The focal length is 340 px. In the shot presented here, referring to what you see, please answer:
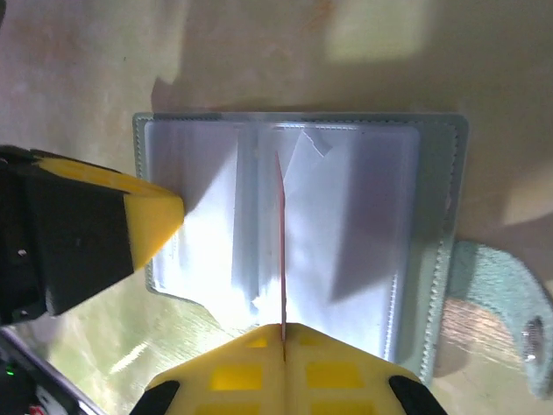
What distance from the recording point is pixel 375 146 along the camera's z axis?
0.381ft

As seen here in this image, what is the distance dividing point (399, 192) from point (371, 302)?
44 mm

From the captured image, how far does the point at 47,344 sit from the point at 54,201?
29.9 cm

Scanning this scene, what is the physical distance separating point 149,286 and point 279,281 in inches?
4.32

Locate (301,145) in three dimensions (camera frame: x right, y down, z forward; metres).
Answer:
(0.009, -0.024, 0.131)

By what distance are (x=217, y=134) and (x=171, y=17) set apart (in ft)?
0.212

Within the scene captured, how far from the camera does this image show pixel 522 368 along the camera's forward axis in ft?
0.371

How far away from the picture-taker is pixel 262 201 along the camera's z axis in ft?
0.476

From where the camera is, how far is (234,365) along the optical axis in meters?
0.070

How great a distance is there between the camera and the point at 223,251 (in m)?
0.164

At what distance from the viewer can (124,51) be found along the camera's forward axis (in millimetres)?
185

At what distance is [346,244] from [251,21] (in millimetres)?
98

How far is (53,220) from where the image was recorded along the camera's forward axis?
12.4 cm

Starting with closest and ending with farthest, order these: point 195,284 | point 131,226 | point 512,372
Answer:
point 512,372 → point 131,226 → point 195,284

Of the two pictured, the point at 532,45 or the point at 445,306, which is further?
the point at 445,306

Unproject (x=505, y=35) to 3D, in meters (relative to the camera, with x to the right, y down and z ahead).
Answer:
(0.066, -0.049, 0.097)

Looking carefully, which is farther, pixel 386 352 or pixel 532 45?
pixel 386 352

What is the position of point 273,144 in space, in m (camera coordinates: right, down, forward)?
(-0.001, -0.025, 0.136)

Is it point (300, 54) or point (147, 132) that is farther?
point (147, 132)

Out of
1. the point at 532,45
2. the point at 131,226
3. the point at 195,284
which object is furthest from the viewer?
the point at 195,284

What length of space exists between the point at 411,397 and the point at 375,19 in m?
0.112

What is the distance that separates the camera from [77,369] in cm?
31.3

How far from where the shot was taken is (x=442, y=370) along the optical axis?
12.6 centimetres
